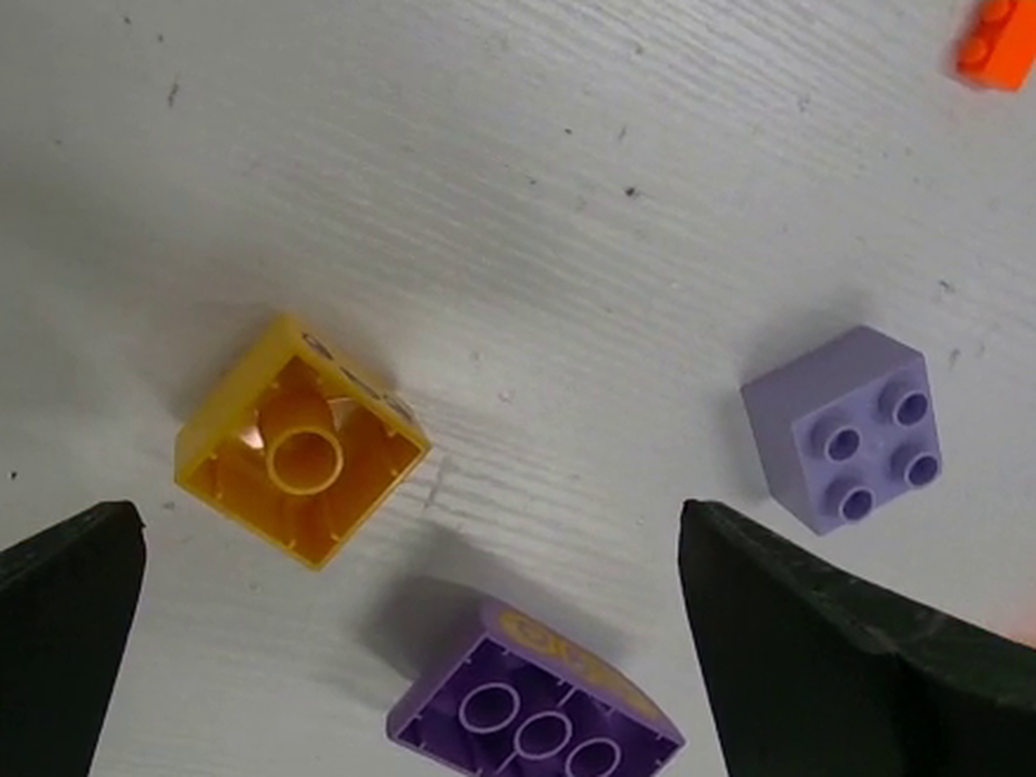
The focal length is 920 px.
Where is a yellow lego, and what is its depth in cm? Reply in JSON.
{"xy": [295, 448], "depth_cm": 16.3}
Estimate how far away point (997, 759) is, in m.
0.066
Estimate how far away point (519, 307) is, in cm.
17.9
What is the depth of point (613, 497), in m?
0.204
